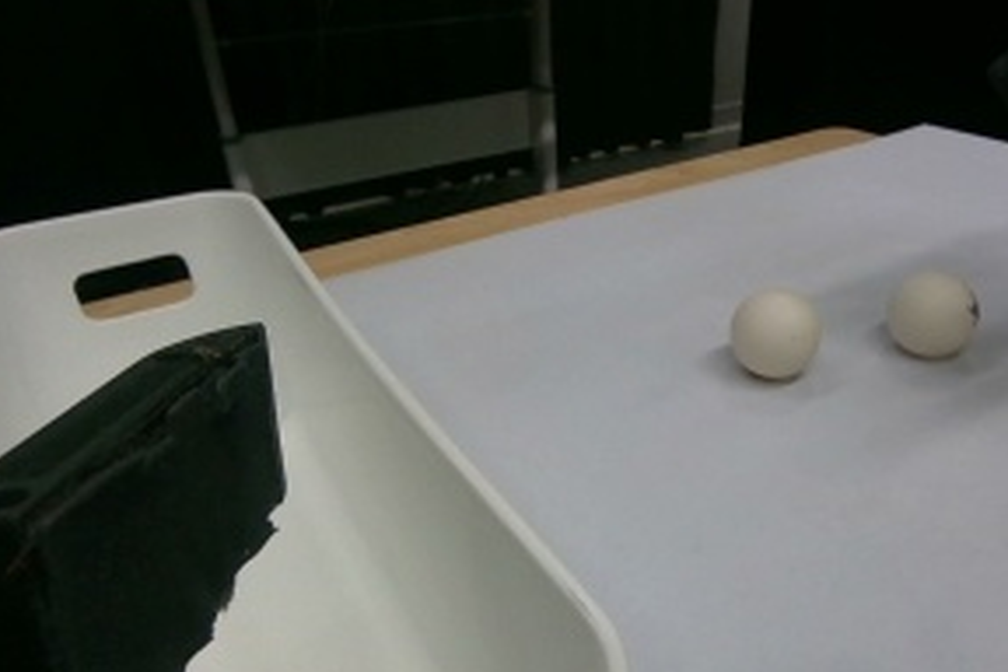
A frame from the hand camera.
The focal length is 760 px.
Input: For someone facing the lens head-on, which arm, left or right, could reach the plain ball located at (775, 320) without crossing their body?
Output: left
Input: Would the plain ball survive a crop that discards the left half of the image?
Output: yes
